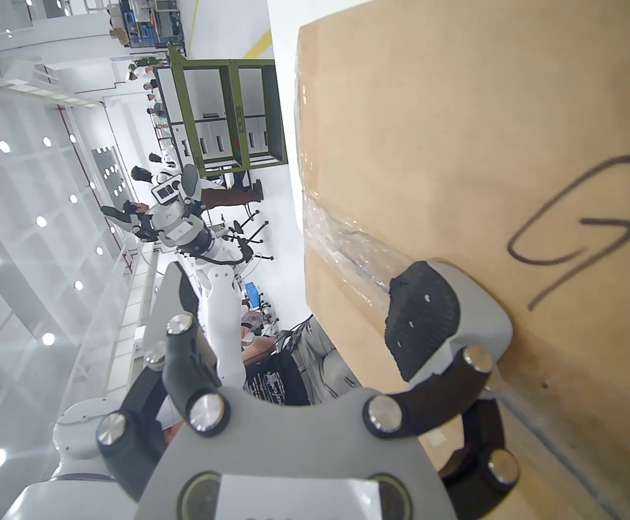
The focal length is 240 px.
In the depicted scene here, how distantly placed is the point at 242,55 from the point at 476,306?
293.7 centimetres

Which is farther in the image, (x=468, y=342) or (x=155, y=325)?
(x=155, y=325)

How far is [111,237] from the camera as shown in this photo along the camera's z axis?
21.111ft

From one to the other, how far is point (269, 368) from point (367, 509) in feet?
3.60

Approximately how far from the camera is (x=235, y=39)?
7.239 feet

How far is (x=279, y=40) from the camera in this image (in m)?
0.43

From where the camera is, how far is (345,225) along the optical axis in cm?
14.5

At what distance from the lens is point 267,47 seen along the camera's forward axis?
172.1 cm

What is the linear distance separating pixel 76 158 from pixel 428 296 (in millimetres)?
8494

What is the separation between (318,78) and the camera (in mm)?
117

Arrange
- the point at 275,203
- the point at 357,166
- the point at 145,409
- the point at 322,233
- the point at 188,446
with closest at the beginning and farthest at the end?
the point at 188,446 → the point at 145,409 → the point at 357,166 → the point at 322,233 → the point at 275,203

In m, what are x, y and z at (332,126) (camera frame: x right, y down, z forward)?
(0.014, -0.067, 0.122)

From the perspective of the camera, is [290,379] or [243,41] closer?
[290,379]

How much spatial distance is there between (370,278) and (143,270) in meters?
7.95

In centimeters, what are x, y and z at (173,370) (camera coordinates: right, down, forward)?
(-4.1, 3.7, 7.2)

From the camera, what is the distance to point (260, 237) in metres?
3.90

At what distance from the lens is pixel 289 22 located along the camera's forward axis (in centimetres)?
37.5

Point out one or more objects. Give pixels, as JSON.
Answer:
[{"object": "box", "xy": [442, 146]}]
